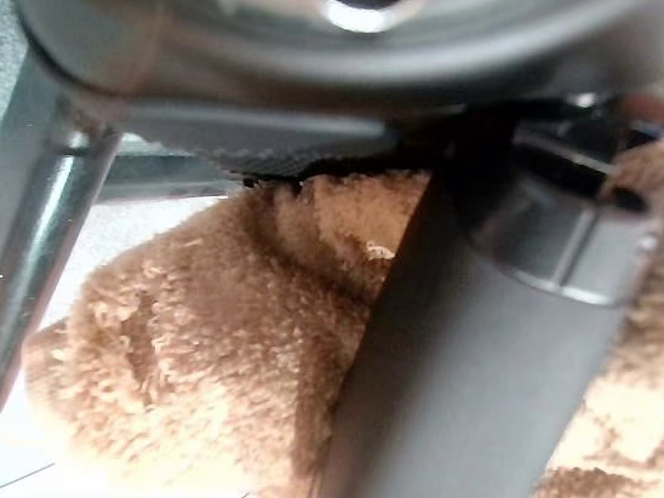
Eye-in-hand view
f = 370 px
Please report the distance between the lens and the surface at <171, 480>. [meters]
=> 0.076 m
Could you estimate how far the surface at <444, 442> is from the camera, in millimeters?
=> 64 mm
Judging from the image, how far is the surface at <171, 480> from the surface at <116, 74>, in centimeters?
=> 7.7 cm
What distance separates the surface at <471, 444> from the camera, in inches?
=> 2.5 in
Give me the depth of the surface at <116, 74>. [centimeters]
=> 5.9 cm
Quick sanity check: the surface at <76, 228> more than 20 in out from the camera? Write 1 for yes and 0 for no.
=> 0
